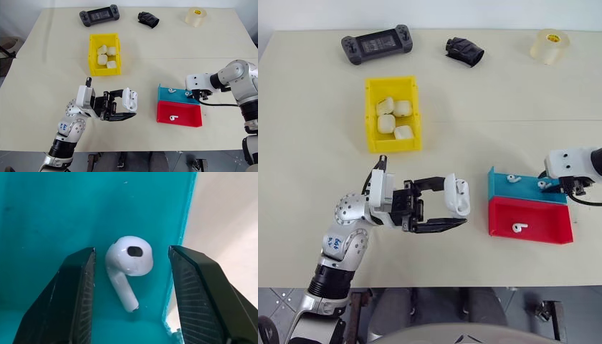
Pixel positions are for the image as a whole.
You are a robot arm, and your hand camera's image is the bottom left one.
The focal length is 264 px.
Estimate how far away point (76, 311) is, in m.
0.063
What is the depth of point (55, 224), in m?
0.115
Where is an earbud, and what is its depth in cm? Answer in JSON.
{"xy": [128, 262], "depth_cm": 10.7}
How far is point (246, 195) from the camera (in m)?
0.130
